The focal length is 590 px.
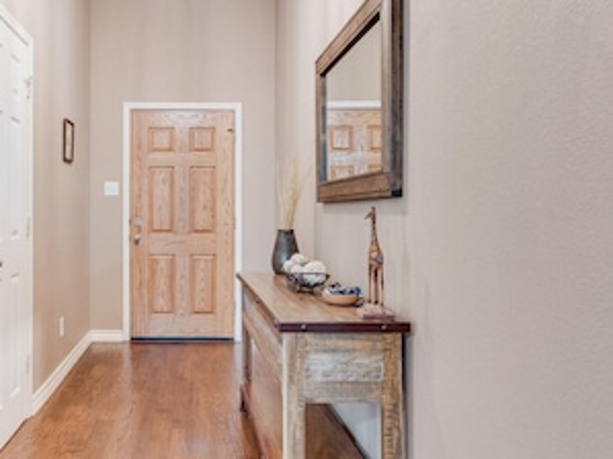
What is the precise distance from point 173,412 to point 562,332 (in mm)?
2363

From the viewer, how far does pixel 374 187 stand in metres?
2.17

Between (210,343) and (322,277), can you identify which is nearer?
(322,277)

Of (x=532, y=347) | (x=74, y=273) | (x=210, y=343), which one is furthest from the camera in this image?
(x=210, y=343)

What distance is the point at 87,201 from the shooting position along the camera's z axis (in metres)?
4.48

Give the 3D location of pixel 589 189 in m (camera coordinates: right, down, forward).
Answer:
(0.47, -0.07, 1.14)

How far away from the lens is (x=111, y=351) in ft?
14.4

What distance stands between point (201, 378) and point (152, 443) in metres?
1.12

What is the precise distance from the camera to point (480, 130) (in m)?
1.51

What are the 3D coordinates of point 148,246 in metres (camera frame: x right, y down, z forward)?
(-1.31, 0.14, 4.73)

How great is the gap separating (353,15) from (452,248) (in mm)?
1203

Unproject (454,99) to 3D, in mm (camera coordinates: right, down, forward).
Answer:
(365, -341, 1648)

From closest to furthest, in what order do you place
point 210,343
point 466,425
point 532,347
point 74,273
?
point 532,347 < point 466,425 < point 74,273 < point 210,343

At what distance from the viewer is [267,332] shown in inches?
87.5

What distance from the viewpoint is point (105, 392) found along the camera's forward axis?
339 centimetres

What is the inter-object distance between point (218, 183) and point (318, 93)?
1.93m

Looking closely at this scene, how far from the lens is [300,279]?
2.61 m

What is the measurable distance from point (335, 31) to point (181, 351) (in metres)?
2.70

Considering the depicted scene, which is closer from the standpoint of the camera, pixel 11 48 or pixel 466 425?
pixel 466 425

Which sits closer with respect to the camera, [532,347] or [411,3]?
[532,347]

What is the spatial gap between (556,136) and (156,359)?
3.53 metres

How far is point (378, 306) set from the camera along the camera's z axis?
197 centimetres

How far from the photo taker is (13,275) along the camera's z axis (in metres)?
2.63
